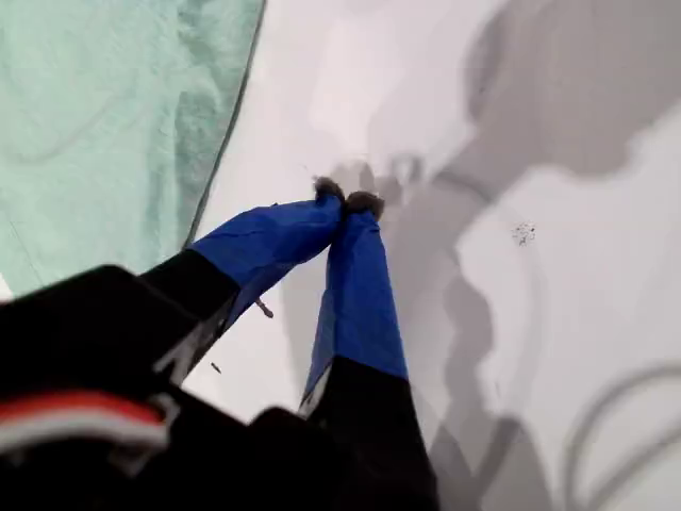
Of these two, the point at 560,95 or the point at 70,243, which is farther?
the point at 70,243

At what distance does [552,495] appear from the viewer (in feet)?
0.528

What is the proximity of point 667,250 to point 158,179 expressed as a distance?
17.4 cm

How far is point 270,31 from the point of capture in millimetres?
165

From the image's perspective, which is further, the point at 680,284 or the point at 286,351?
the point at 286,351

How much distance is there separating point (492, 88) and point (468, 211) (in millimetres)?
33

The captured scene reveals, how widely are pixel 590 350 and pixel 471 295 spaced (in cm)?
3.4

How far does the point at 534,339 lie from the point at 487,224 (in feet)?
0.117

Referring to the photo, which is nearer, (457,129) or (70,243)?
(457,129)

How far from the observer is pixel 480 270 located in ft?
0.497

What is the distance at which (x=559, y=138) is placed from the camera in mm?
130

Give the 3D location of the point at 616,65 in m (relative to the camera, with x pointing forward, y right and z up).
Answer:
(0.119, 0.063, 0.043)

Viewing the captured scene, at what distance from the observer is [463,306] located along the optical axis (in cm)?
15.8

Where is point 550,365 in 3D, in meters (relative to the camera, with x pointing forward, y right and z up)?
(0.149, 0.061, -0.031)

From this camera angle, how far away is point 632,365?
0.452ft

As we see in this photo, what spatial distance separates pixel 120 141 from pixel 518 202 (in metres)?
0.158

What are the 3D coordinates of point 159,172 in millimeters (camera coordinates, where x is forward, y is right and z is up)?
(208, -71, 33)

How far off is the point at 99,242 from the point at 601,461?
215 millimetres

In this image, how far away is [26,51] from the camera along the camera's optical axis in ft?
0.746

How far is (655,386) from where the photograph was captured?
0.448 ft

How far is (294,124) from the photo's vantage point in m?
0.168
